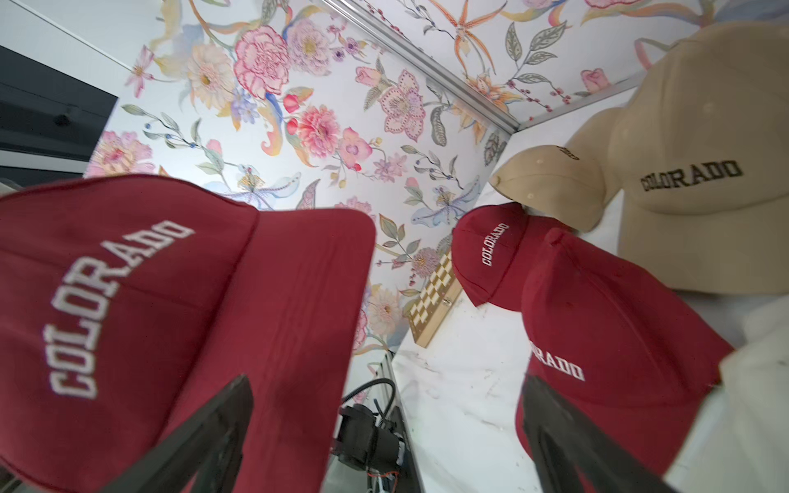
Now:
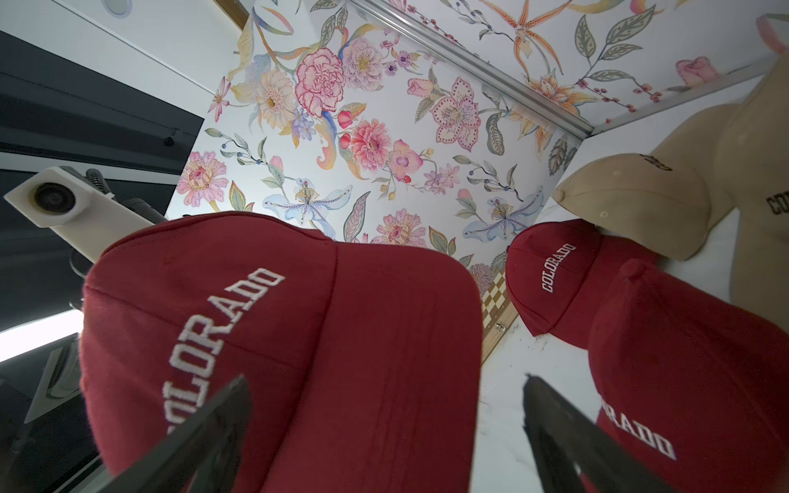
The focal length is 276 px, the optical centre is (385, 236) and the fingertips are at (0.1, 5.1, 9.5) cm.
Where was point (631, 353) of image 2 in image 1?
[554, 302]
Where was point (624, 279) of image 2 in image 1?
[547, 245]
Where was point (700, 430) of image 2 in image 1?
[600, 355]
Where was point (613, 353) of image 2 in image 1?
[541, 305]
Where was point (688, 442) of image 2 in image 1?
[593, 367]
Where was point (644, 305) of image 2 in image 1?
[562, 263]
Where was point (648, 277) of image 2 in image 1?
[565, 242]
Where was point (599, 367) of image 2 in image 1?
[530, 320]
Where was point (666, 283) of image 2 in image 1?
[577, 245]
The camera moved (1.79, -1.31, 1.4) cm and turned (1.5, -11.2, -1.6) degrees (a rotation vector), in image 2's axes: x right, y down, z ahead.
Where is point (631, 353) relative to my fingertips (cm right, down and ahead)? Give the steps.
In image 1: (554, 302)
Lens distortion: small, but non-square pixels can throw off triangulation
Depth ~ 20.5 cm
Right of the camera ~ 18.4 cm
Down from the camera ~ 8.1 cm
Offset = (right, down, depth) - fingertips = (18.4, 8.1, 20.5) - (0.1, 5.1, 9.5) = (18.3, 3.0, 11.0) cm
Between the fingers? no
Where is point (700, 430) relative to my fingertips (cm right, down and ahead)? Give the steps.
In image 1: (600, 355)
Lens distortion: small
With the camera's turn undone = (600, 355) rotated by (-1.5, 11.2, 1.6) degrees = (703, 397)
Parallax in y = 397 - 430 = -33 px
Pixels from centre = 397 - 236 = 161 px
Depth = (focal length * move down - pixels from centre * move ahead) / parallax = (276 * (-1.31) - 161 * 1.4) / (-33) = (-361.56 - 225.4) / (-33) = -586.96 / (-33) = 17.8 cm
Right of the camera ~ 20.3 cm
Down from the camera ~ 11.7 cm
Offset = (right, down, depth) - fingertips = (20.3, 11.7, 17.8) - (0.1, 5.1, 9.5) = (20.2, 6.6, 8.3) cm
Between the fingers? no
